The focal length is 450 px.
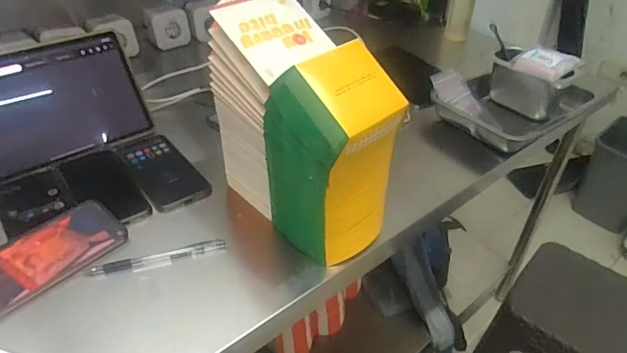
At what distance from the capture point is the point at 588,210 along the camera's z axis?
165.5 centimetres

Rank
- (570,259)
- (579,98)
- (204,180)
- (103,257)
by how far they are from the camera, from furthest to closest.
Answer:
1. (570,259)
2. (579,98)
3. (204,180)
4. (103,257)

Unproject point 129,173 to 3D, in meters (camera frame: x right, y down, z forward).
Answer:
(-0.267, -0.004, 0.686)

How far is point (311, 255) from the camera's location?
555 mm

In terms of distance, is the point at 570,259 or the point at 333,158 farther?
the point at 570,259

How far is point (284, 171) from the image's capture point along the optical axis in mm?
522

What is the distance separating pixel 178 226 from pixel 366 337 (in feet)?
2.236

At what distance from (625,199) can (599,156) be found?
181 mm

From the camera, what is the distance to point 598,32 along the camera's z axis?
67.44 inches

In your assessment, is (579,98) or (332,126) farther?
(579,98)

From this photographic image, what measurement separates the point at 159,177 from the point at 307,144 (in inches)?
12.40

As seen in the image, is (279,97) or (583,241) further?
(583,241)

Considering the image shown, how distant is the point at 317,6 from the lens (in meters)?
1.191

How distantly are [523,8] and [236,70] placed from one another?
5.515ft

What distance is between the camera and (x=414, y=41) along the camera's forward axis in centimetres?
120.6

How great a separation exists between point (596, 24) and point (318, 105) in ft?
5.896

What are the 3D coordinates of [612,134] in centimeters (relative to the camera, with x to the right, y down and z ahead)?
(108.8, -15.4, 152.3)

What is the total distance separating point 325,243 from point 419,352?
0.795 metres

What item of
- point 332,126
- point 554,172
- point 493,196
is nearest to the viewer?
point 332,126

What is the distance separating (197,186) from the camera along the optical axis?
66.3 centimetres

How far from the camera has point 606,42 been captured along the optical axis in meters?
1.708

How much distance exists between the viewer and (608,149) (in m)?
1.489

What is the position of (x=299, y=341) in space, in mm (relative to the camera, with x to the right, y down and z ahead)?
(-33, 410, 1118)
